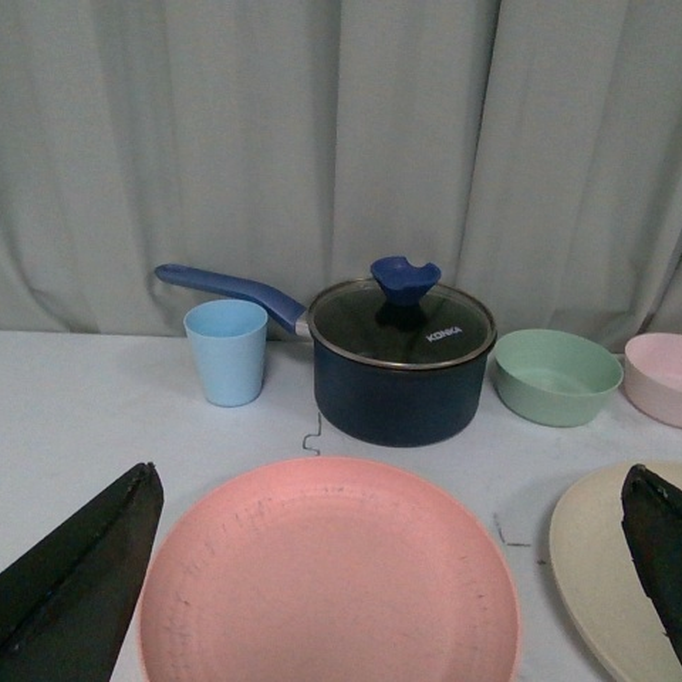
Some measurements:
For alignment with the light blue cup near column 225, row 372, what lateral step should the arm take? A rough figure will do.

left 0.10 metres

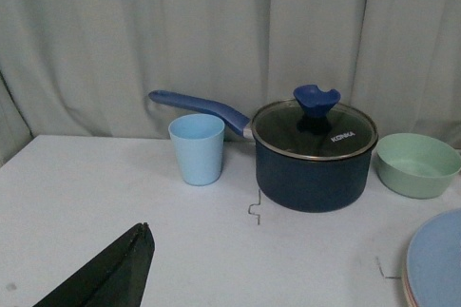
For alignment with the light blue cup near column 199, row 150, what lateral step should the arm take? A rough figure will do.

left 0.10 metres

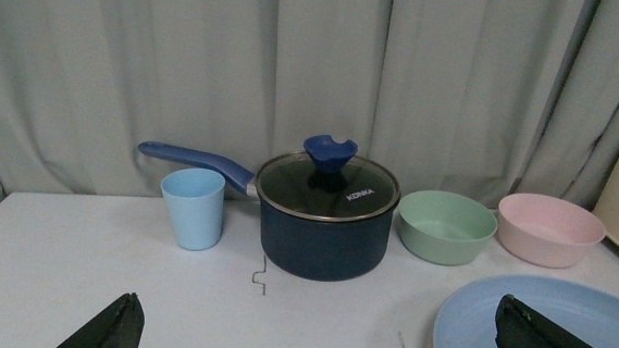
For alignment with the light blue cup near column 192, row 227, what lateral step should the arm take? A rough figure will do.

left 0.10 metres

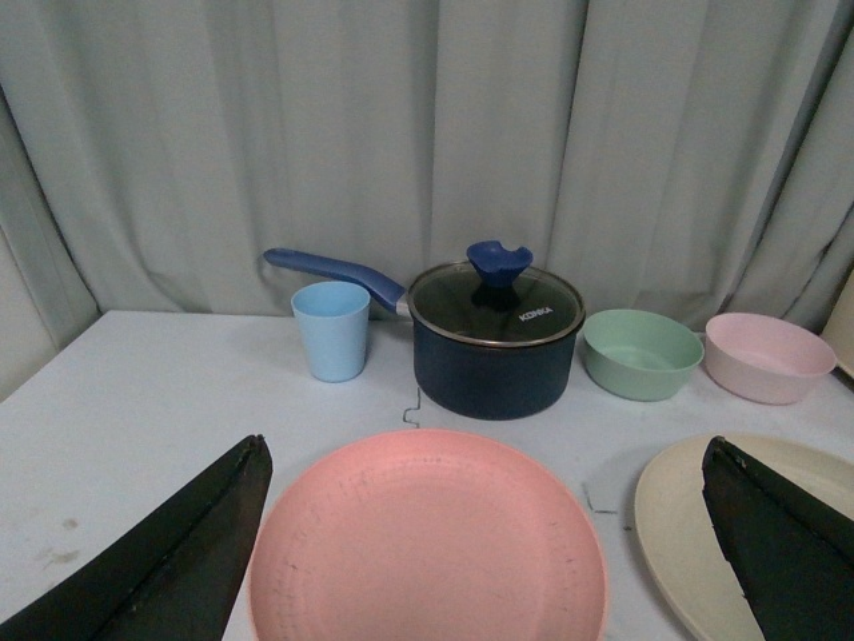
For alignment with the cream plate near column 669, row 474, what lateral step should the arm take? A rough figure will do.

right 0.19 metres

